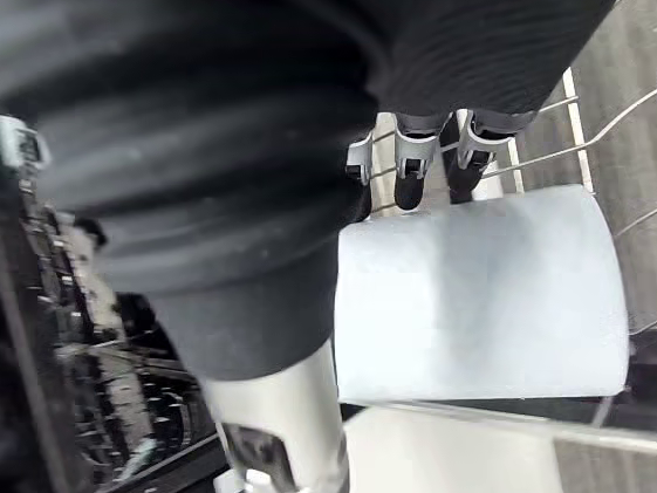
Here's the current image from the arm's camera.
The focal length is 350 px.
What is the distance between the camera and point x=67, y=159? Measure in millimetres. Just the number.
46
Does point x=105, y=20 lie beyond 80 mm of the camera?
no
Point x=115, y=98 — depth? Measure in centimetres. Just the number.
4.2
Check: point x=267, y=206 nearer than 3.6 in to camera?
yes
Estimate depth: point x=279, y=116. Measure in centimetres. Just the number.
4.6
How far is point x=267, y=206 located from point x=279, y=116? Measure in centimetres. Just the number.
1.2
